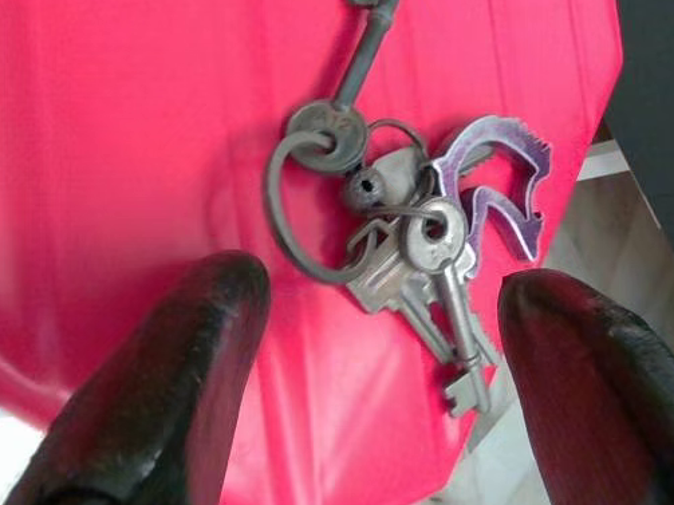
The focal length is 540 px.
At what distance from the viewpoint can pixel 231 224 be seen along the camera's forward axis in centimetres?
11.1

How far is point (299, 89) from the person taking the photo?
12.4 cm

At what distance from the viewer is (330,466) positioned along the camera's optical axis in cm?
12.7

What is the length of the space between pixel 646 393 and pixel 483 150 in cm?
10.5

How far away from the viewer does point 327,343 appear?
0.421 ft

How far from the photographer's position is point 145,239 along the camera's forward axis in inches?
3.94

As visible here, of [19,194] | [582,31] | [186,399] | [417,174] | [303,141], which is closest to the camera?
[186,399]

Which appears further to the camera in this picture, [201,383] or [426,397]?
[426,397]

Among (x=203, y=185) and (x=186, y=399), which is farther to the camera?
(x=203, y=185)

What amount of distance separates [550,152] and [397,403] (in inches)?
3.80

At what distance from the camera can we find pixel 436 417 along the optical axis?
5.79 inches

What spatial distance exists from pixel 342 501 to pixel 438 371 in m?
0.043

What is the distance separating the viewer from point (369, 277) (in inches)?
5.05

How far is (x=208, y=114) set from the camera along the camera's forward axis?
4.32 inches

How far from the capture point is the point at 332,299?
0.129 m

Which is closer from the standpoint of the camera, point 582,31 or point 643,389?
point 643,389

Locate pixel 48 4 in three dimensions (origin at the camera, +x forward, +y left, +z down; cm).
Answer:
(9.3, 5.1, -4.4)

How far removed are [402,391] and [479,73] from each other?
102 mm

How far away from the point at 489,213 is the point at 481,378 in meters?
0.048

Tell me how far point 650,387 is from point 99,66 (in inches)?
3.99

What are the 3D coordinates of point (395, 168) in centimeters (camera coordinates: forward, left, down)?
(13.3, -1.5, -2.1)

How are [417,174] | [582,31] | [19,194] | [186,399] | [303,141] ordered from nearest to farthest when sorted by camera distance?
[186,399], [19,194], [303,141], [417,174], [582,31]

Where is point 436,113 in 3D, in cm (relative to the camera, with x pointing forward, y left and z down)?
(15.4, -2.9, -4.1)
